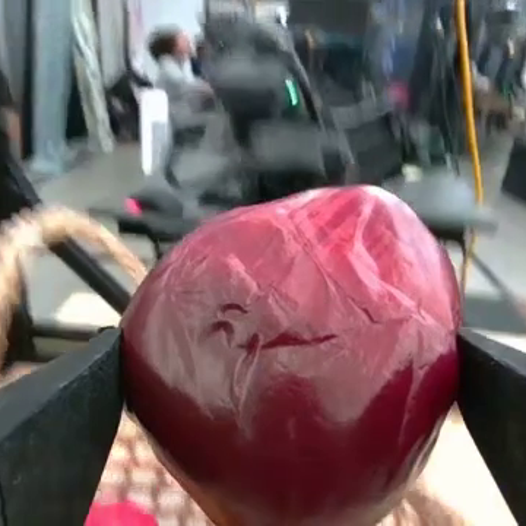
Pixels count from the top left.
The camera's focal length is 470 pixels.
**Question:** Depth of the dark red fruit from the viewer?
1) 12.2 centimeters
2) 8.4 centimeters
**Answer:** 2

